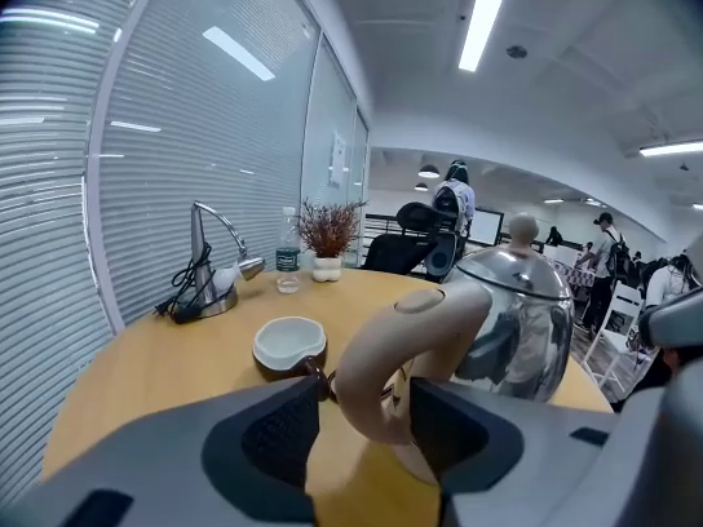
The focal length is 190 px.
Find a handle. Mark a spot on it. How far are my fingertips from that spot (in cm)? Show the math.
Where the fingertips would meet: pixel (378, 377), depth ≈ 11.0 cm
Handle: pixel (429, 330), depth ≈ 9.4 cm
Forward = object depth - fingertip depth = 9.4 - 11.0 = -1.6 cm
Right of the fingertips ≈ 2.4 cm
Down from the fingertips ≈ -3.2 cm
Straight-line distance = √(forward² + right² + down²) = √((-1.6)² + 2.4² + (-3.2)²) = 4.3 cm
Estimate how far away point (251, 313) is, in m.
0.402
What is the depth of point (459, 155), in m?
2.499
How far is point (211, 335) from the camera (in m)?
0.308
